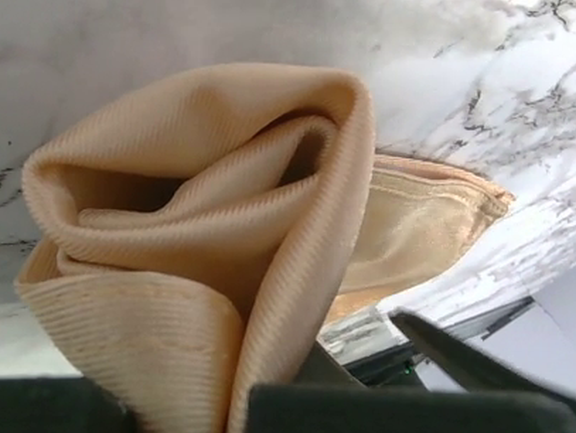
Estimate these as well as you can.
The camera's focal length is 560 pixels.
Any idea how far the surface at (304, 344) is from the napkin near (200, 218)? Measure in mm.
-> 23mm
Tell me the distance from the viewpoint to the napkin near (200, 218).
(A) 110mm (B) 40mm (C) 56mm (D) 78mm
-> D
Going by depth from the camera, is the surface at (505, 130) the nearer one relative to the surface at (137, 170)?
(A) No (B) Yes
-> A
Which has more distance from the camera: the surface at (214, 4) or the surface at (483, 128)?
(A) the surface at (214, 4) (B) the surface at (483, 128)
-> B
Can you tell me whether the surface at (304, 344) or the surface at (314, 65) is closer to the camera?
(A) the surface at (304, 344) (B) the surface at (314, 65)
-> A
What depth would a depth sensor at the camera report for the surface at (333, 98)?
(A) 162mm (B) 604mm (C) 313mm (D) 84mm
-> D
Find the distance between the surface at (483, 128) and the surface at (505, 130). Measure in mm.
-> 16mm
